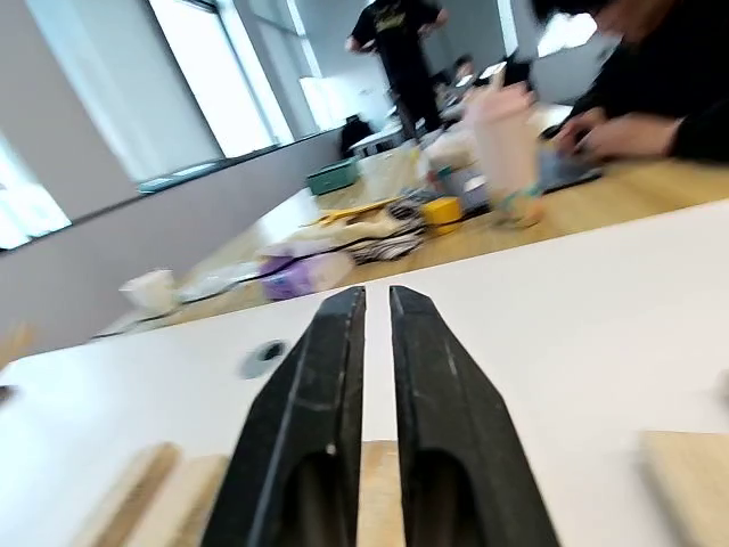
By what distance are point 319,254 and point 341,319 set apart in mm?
446

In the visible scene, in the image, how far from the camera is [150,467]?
233 mm

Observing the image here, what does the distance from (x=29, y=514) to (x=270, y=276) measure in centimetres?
33.1

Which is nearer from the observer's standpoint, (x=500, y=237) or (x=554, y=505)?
(x=554, y=505)

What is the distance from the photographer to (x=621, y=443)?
18.5 centimetres

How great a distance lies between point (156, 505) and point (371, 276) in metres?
0.342

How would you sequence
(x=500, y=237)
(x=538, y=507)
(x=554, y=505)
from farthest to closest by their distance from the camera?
1. (x=500, y=237)
2. (x=554, y=505)
3. (x=538, y=507)

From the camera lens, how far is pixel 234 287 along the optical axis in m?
0.655

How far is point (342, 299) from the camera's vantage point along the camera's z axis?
0.283ft

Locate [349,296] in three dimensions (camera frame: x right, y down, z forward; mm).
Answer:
(-5, 3, 87)

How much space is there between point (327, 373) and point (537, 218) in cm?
49.9

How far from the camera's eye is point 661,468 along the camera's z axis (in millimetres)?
160

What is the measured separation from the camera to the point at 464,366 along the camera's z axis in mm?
66

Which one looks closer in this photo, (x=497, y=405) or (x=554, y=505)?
(x=497, y=405)

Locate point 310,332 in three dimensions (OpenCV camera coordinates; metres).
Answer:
(-0.013, 0.010, 0.073)

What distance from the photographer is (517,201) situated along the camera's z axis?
47.4cm

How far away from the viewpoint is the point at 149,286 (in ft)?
2.132

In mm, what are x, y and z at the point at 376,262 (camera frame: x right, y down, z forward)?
(9, -37, 528)

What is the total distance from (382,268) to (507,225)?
19.3 cm

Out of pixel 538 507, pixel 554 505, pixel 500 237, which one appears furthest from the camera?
pixel 500 237

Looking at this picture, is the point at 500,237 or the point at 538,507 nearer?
the point at 538,507

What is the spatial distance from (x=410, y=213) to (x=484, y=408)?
54.1cm

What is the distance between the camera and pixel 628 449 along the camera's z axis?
180 millimetres
